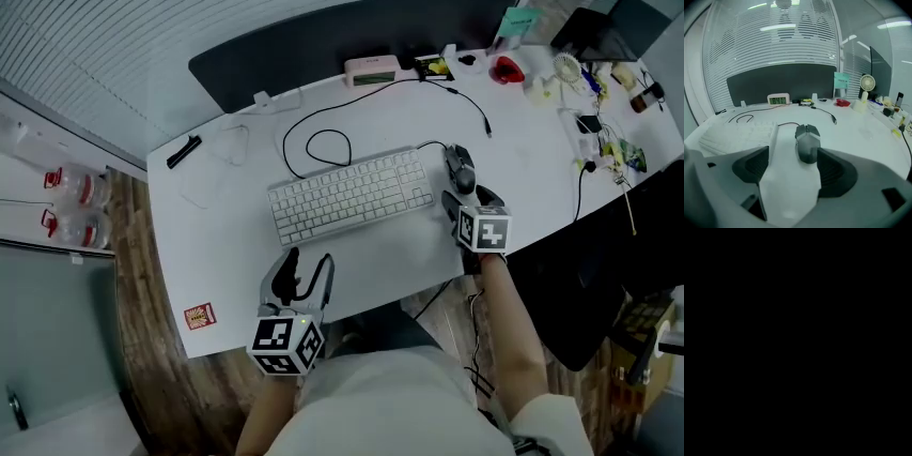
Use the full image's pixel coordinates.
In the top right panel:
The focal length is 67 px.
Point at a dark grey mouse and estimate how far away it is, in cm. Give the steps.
Location: (806, 143)
Endpoints: (795, 144), (820, 143)
Apparent span = sqrt((820 - 795)^2 + (144 - 143)^2) = 25 px
Actual span ≈ 5.4 cm
Distance = focal length * actual span / apparent span = 67 * 5.4 / 25 = 14.5 cm
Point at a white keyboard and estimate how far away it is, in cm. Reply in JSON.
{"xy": [738, 132], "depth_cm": 17.6}
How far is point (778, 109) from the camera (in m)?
0.380
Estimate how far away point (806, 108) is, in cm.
36.9
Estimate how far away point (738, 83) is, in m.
0.372
